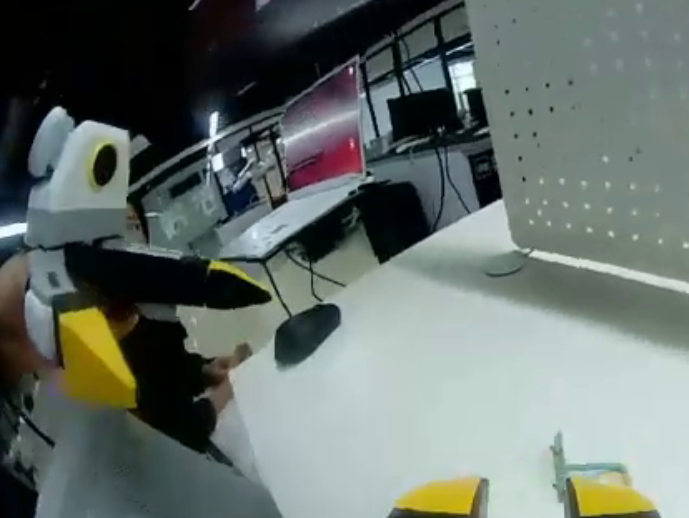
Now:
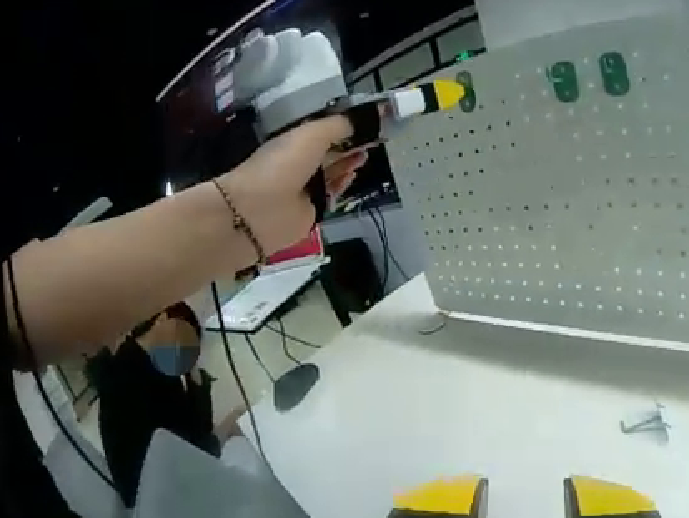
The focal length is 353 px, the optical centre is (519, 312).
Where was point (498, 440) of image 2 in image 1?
[627, 460]
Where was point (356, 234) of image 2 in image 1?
[405, 177]
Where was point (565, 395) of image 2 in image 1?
out of view
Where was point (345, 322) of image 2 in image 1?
[382, 259]
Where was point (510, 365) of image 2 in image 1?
[630, 335]
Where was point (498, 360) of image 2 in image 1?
[611, 325]
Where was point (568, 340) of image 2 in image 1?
out of view
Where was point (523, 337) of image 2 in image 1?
[642, 296]
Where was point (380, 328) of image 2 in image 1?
[428, 266]
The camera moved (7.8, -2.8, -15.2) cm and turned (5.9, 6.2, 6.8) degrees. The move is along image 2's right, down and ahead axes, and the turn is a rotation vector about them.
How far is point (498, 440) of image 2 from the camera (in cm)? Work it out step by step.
Same point in image 1: (627, 460)
Lens distortion: too large to triangulate
Estimated depth ≈ 34.3 cm
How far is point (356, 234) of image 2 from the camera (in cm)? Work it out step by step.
Same point in image 1: (405, 177)
Lens distortion: too large to triangulate
Estimated depth ≈ 251.4 cm
